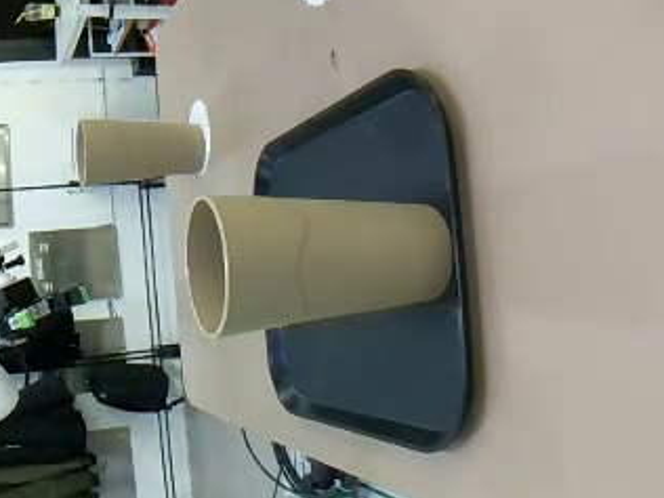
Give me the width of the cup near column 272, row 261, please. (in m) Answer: 0.072 metres.
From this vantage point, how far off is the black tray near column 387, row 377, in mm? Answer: 583 millimetres.
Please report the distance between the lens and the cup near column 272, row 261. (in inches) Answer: 16.8 inches.
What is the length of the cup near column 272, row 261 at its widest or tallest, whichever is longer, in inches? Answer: 6.8 inches.
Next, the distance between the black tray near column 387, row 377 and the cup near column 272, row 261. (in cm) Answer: 19.6 centimetres.
